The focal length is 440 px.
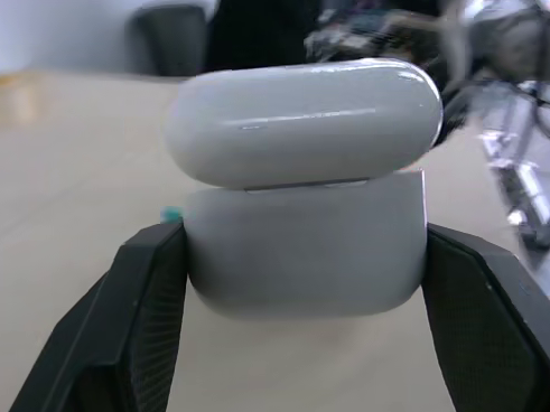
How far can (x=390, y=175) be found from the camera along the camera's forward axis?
3.47 inches

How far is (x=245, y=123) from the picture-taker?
0.081 meters

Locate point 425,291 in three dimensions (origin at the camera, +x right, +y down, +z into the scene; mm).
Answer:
(32, 19, 96)

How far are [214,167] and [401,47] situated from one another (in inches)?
10.31

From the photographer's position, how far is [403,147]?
0.272ft

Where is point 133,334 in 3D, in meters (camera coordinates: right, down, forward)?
(-0.020, 0.018, 0.062)

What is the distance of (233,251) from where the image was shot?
0.293 ft

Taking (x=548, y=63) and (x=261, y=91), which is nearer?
(x=261, y=91)

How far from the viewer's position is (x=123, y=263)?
75 mm

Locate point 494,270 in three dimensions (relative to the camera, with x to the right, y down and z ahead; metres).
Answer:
(0.035, 0.010, 0.071)

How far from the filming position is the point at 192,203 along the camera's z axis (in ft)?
0.299

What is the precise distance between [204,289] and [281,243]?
0.063ft

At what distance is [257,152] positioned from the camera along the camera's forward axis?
0.081 meters

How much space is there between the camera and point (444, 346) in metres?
0.085

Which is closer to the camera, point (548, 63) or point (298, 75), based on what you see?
point (298, 75)

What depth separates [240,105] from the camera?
3.21 inches

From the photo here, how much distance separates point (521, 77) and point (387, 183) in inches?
11.89

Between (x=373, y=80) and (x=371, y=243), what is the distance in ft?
0.103

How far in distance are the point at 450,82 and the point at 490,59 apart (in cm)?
4.2

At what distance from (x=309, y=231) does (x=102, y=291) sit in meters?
0.040
